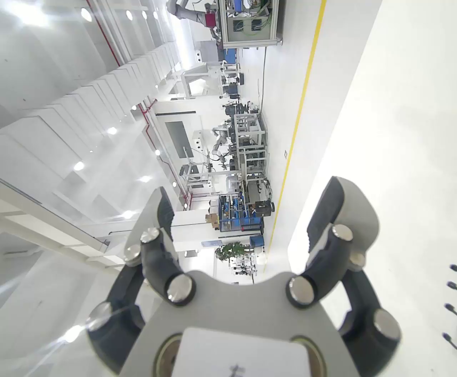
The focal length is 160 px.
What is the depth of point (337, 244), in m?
0.069
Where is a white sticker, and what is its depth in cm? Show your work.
Pixel: (207, 352)
Edges: (178, 352), (307, 352)
Apparent size = 307 - 178 = 129 px
True size ≈ 3.5 cm
Depth = focal length · true size / apparent size = 160 · 3.5 / 129 = 4.3 cm
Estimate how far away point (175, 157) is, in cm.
687.1
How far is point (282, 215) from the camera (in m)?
3.314
